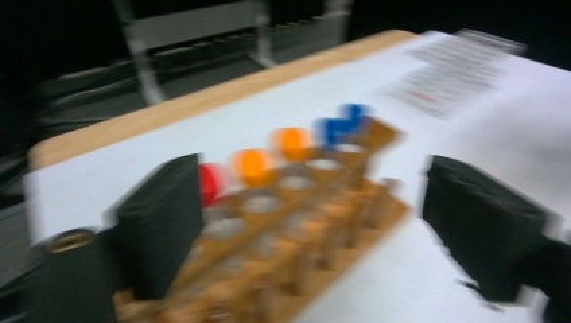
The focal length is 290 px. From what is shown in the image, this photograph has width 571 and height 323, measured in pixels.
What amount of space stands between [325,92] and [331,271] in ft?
1.023

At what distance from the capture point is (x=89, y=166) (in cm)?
33.7

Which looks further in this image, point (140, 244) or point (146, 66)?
point (146, 66)

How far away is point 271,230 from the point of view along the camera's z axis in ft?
0.646

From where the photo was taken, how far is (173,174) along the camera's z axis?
7.9 centimetres

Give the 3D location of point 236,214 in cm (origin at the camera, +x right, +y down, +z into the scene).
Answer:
(-3.0, 3.2, 17.6)

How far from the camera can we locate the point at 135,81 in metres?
1.787

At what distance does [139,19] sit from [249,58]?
756mm

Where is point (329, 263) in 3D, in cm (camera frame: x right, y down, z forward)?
(3.4, 7.8, 22.6)

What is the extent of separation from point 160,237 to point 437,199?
0.073 meters

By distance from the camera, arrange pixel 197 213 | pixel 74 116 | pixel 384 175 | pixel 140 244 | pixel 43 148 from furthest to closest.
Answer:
pixel 74 116
pixel 43 148
pixel 384 175
pixel 197 213
pixel 140 244

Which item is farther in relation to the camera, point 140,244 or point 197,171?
point 197,171

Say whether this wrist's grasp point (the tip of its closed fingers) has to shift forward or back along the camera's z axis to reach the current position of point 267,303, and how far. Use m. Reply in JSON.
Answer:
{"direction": "forward", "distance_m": 0.078}

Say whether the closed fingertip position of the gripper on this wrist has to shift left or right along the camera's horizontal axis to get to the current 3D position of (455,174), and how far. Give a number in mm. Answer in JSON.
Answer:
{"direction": "right", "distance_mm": 36}

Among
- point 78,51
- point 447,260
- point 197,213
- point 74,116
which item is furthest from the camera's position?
point 78,51

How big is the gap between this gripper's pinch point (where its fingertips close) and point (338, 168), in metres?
0.103

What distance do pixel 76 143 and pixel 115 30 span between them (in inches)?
71.31

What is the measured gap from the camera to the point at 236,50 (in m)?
2.139

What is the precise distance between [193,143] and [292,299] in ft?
0.774

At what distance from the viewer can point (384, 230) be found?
0.848 feet

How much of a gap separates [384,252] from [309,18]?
2658mm

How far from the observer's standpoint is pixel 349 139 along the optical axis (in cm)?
21.4

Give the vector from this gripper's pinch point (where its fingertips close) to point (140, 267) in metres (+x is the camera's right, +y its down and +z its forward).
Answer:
(-0.042, 0.016, -0.049)

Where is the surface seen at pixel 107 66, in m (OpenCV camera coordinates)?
(-1.171, -0.627, 1.904)

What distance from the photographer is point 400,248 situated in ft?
0.856

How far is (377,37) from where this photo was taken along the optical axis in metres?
0.707

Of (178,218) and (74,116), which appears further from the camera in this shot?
(74,116)
